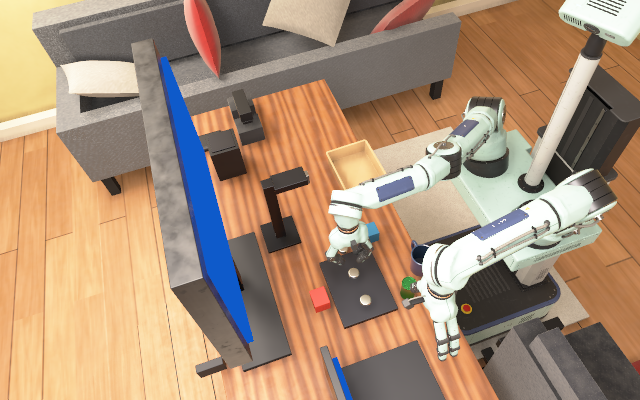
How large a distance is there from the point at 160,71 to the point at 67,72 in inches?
73.31

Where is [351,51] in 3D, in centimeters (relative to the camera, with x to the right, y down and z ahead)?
(18.1, -85.5, 270.5)

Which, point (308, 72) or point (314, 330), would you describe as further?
point (308, 72)

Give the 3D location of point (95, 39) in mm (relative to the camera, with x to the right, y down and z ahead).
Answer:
(-1303, -931, 2726)

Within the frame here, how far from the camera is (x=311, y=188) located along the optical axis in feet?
5.845

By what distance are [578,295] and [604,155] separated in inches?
47.20

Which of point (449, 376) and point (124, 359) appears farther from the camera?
point (124, 359)

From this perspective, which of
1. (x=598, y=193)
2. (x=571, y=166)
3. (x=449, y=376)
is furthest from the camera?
(x=571, y=166)

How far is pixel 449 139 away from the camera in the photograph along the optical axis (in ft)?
4.575

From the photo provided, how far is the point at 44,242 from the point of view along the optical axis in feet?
9.196

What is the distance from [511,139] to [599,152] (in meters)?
0.400

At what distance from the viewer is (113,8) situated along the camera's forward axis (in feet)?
8.782

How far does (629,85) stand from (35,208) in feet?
13.174

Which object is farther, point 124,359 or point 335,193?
point 124,359

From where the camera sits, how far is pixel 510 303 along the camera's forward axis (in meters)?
2.102

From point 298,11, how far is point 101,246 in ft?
5.857

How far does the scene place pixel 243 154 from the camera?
1.910 m

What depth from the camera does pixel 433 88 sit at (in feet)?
10.539

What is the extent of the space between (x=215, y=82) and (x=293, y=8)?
62.6cm

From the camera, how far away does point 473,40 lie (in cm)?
363.8

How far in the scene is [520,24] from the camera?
371.4 centimetres

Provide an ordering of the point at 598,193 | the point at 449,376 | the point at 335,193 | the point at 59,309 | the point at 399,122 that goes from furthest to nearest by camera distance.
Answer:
the point at 399,122 → the point at 59,309 → the point at 449,376 → the point at 335,193 → the point at 598,193

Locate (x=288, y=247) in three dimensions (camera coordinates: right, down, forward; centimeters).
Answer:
(-11.0, 16.5, 163.5)
